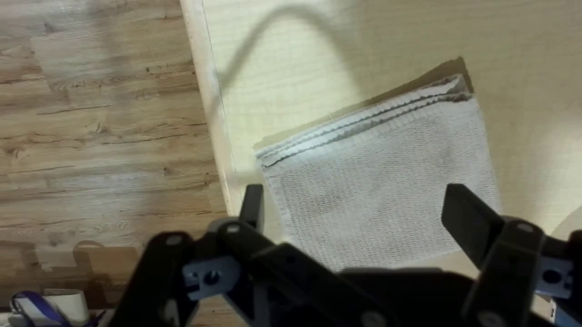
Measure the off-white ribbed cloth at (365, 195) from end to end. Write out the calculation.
Real size: about 21.3 cm
Opposite edges: (282, 226), (488, 150)
Size in pixels = sqrt((488 - 282)^2 + (226 - 150)^2) = 220 px
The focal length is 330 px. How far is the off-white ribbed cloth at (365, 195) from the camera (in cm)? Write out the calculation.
Depth = focal length * real size / size in pixels = 330 * 21.3 / 220 = 31.9 cm
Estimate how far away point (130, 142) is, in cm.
120.8
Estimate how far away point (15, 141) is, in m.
1.24
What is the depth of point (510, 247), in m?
0.10
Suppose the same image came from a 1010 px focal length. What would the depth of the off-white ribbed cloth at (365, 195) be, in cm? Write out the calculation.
Depth = focal length * real size / size in pixels = 1010 * 21.3 / 220 = 97.8 cm
